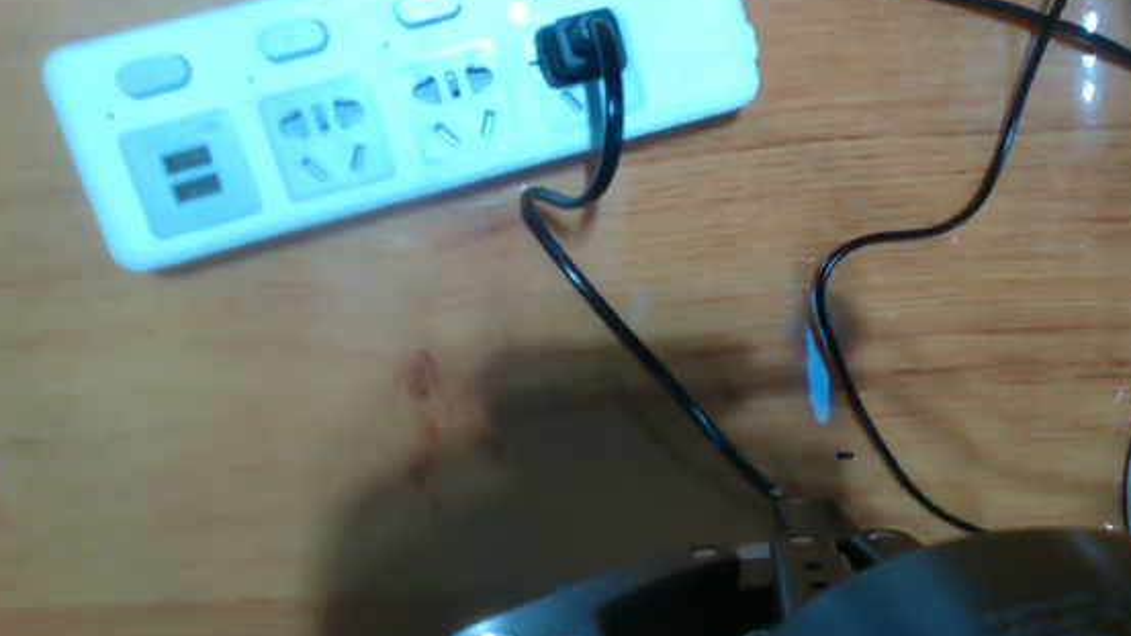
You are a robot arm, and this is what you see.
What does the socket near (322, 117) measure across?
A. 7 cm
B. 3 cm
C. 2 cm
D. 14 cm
B.
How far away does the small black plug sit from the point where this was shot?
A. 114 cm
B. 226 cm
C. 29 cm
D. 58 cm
C.
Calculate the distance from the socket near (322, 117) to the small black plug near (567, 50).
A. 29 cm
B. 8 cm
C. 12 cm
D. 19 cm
B.
